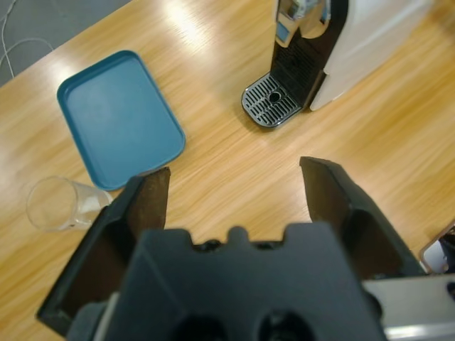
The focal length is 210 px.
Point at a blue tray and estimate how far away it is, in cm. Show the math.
Pixel: (125, 129)
Edge pixels: (75, 143), (162, 96)
Size in pixels = sqrt((162 - 75)^2 + (143 - 96)^2) = 99 px
Actual size: about 17.1 cm
Distance from the camera = focal length * actual size / size in pixels = 210 * 17.1 / 99 = 36.3 cm
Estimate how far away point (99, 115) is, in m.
0.379
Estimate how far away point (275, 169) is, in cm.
34.8
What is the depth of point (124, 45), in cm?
40.5
